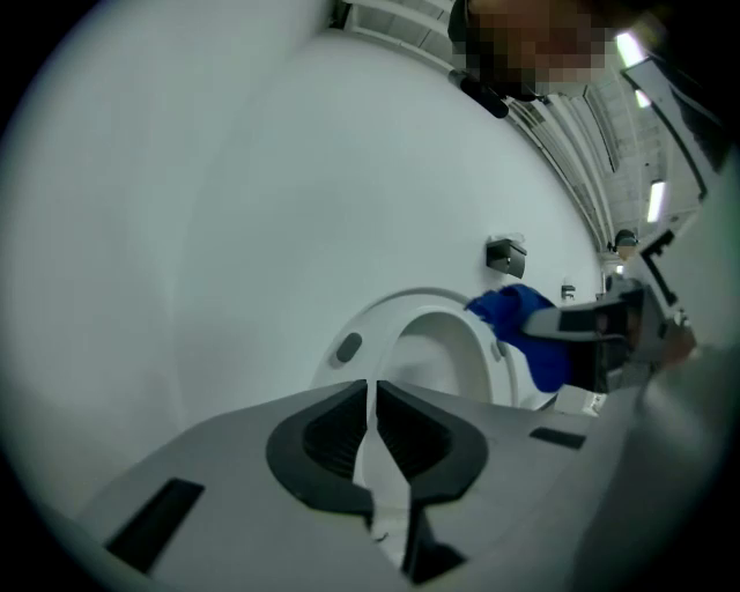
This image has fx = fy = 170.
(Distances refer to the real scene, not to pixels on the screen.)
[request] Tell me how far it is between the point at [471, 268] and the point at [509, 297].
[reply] Roughly 0.522 m.
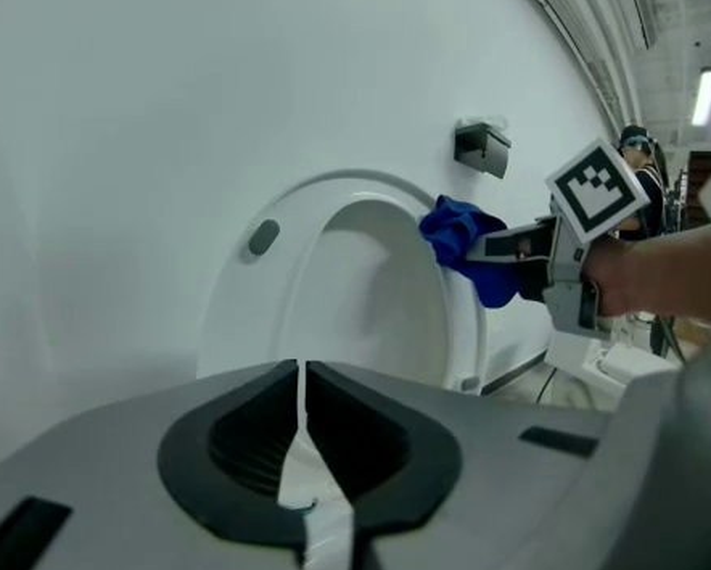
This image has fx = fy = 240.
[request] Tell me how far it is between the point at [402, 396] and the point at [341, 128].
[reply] Roughly 0.565 m.
